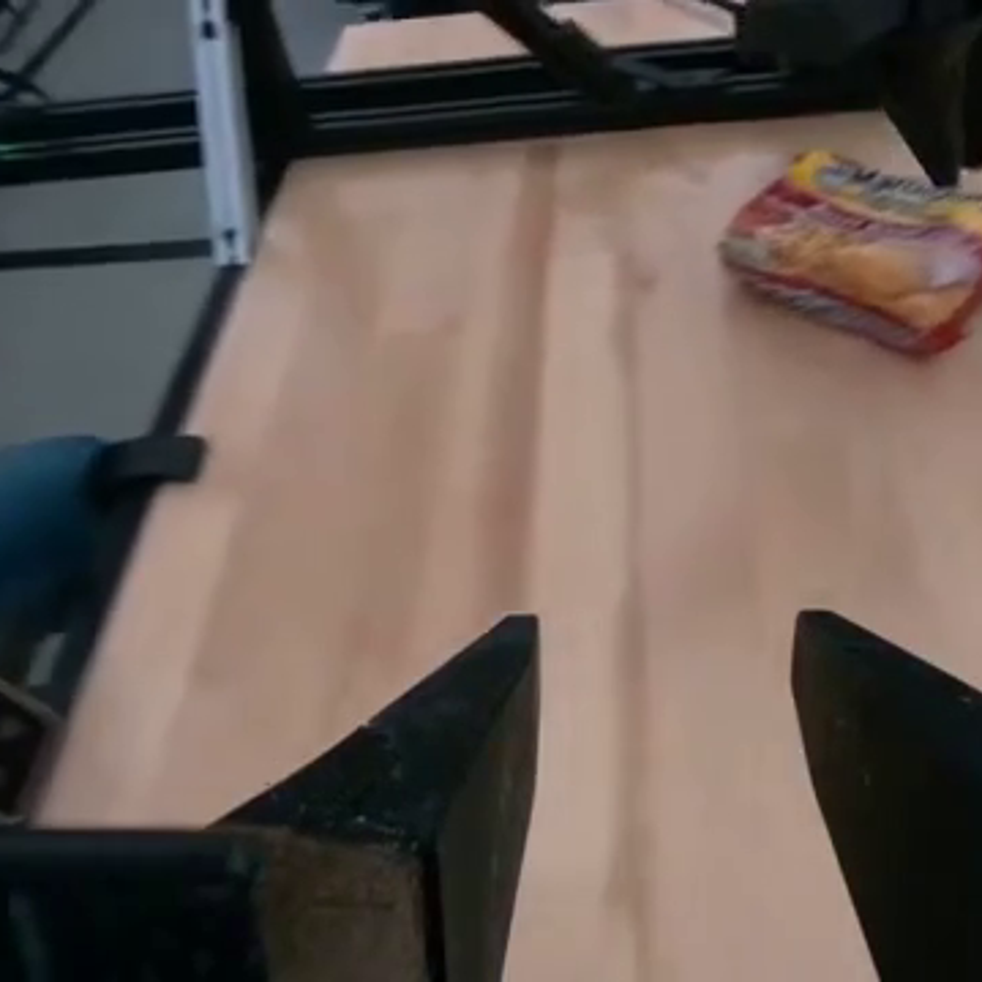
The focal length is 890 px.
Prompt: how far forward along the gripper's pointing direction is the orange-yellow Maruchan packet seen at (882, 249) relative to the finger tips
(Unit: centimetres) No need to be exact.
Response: 33 cm from the fingertips.

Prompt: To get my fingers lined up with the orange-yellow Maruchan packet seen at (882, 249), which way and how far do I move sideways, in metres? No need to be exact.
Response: Should be 0.13 m right.

